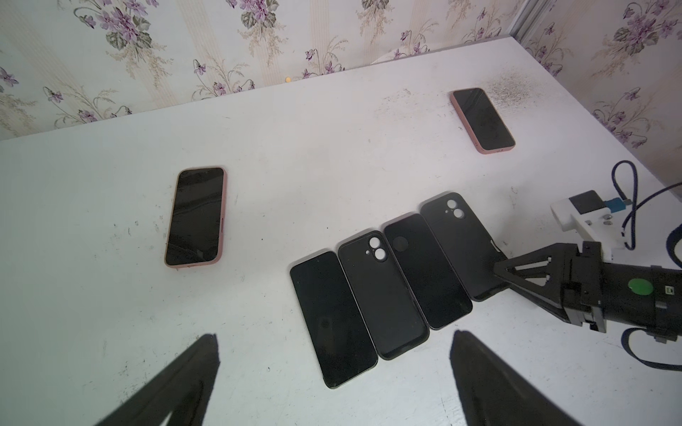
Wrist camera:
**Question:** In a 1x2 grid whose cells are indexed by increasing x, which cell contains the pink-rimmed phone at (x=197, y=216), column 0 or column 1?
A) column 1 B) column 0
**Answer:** B

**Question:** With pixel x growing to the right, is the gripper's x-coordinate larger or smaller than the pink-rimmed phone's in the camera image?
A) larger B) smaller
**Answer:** A

